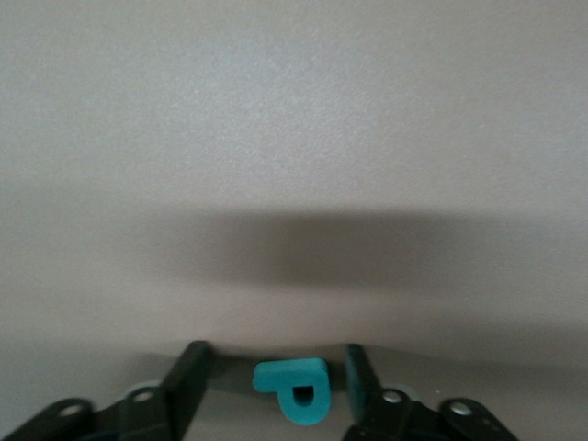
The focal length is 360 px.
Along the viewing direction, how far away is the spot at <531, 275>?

That's 0.143 m.

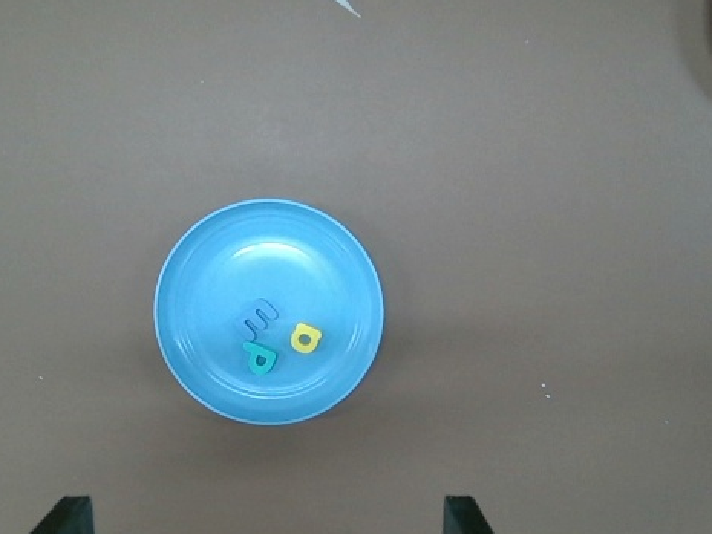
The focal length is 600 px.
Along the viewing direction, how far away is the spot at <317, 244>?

That's 0.522 m.

